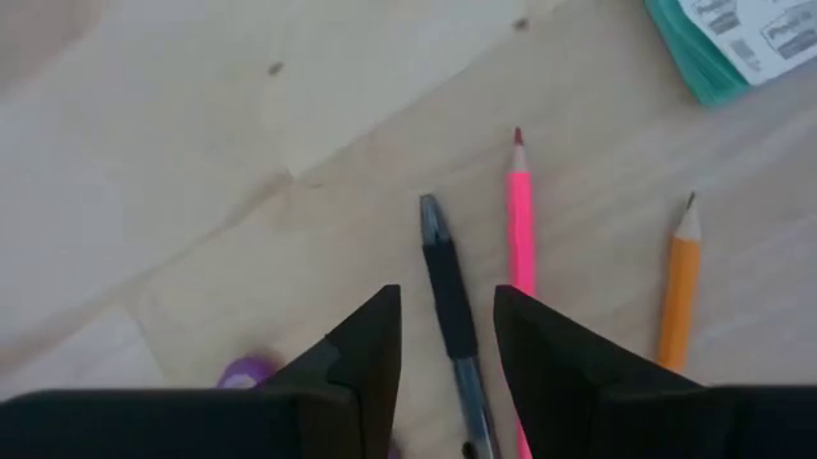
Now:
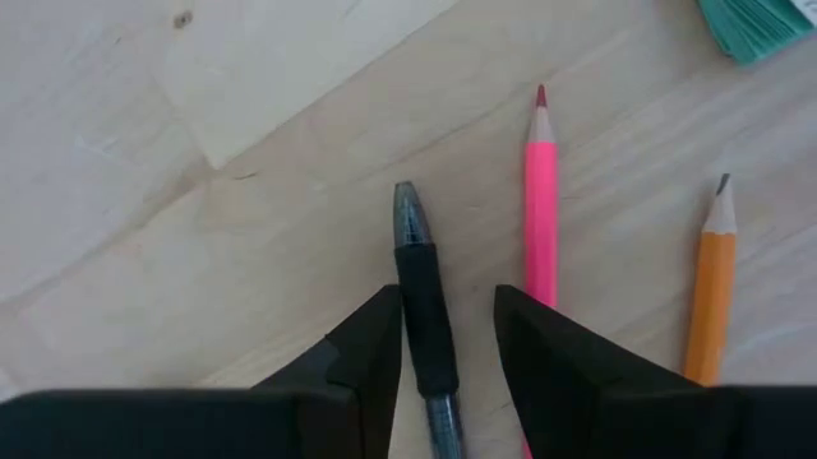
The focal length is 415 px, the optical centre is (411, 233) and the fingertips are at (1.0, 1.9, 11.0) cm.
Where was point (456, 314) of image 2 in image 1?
[475, 296]
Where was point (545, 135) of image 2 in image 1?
[522, 167]
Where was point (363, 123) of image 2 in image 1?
[403, 148]
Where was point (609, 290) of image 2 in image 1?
[594, 283]
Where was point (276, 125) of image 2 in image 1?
[339, 147]
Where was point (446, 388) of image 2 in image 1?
[469, 353]
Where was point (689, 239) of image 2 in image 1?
[663, 243]
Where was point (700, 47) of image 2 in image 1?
[672, 91]
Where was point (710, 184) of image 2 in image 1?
[681, 200]
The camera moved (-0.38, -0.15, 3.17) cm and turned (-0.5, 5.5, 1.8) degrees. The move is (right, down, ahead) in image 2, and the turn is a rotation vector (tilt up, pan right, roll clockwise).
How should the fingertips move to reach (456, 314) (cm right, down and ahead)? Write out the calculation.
In image 1: (475, 296)
Lens distortion: small
With the camera's turn undone = (475, 296) rotated by (0.5, -5.5, -1.8) degrees = (436, 290)
Disparity in y = 290 - 314 = -24 px
Pixels from centre = 290 - 233 = 57 px
Depth = (focal length * move down - pixels from centre * move ahead) / disparity = (415 * (-0.15) - 57 * 3.17) / (-24) = (-62.25 - 180.69) / (-24) = -242.94 / (-24) = 10.1 cm
Right of the camera = (x - centre x) * depth / focal length = (456 - 411) * 10.1 / 415 = 1.1 cm
Down from the camera = (y - centre y) * depth / focal length = (314 - 233) * 10.1 / 415 = 2.0 cm
From the fingertips = (right, down, depth) - fingertips = (1.1, 2.0, 10.1) - (1.0, 1.9, 11.0) = (0.1, 0.1, -0.9) cm
Between the fingers? yes
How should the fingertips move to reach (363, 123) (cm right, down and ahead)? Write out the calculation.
In image 1: (403, 148)
Lens distortion: small
With the camera's turn undone = (403, 148) rotated by (0.5, -5.5, -1.8) degrees = (360, 145)
Disparity in y = 145 - 123 = 22 px
Pixels from centre = 145 - 233 = -88 px
Depth = (focal length * move down - pixels from centre * move ahead) / disparity = (415 * (-0.15) - (-88) * 3.17) / 22 = (-62.25 - (-278.96)) / 22 = 216.71 / 22 = 9.9 cm
Right of the camera = (x - centre x) * depth / focal length = (363 - 411) * 9.9 / 415 = -1.1 cm
Down from the camera = (y - centre y) * depth / focal length = (123 - 233) * 9.9 / 415 = -2.6 cm
From the fingertips = (right, down, depth) - fingertips = (-1.1, -2.6, 9.9) - (1.0, 1.9, 11.0) = (-2.1, -4.5, -1.1) cm
Between the fingers? no
